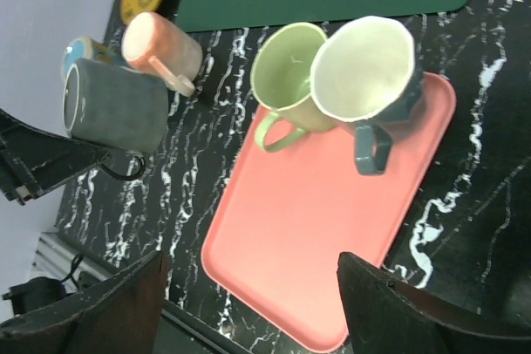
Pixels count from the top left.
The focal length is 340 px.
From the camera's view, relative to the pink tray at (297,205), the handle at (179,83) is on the left.
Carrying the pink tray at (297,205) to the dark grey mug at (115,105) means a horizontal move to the left in the frame.
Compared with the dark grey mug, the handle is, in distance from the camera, farther.
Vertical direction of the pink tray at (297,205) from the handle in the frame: down
